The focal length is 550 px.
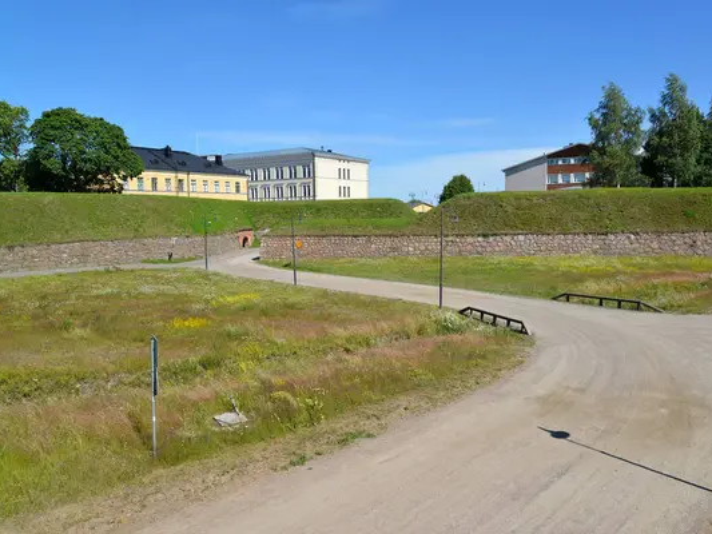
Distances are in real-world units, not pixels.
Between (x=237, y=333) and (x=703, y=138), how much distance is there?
71.0 meters

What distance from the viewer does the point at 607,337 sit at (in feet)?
73.2

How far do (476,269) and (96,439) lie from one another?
140 feet

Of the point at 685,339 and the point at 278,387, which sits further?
the point at 685,339

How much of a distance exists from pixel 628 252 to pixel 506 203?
14403 mm

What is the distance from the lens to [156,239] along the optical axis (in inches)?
2561

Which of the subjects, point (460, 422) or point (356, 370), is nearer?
point (460, 422)

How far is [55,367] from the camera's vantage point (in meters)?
18.5

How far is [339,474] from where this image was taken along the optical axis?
9957 mm

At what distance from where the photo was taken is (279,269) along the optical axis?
5699 centimetres

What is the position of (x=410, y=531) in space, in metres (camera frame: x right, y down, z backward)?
(0.79, 3.82, -7.95)

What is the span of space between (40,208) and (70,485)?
195ft

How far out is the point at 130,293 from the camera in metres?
36.8

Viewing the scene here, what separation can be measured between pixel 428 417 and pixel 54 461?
777 cm

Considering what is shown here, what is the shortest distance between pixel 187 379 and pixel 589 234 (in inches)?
2023

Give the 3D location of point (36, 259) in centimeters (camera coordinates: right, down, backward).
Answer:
(-3128, -71, -5524)

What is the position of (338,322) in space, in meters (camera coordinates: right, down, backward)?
(-0.81, 2.63, -26.25)

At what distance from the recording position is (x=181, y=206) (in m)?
74.1

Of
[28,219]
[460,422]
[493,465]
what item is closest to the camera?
[493,465]

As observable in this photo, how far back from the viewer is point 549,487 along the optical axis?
9247 mm

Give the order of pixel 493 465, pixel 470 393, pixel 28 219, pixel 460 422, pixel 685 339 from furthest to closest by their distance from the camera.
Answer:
pixel 28 219 → pixel 685 339 → pixel 470 393 → pixel 460 422 → pixel 493 465

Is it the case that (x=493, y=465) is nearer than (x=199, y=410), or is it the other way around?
(x=493, y=465)

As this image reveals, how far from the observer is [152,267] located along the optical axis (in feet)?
185
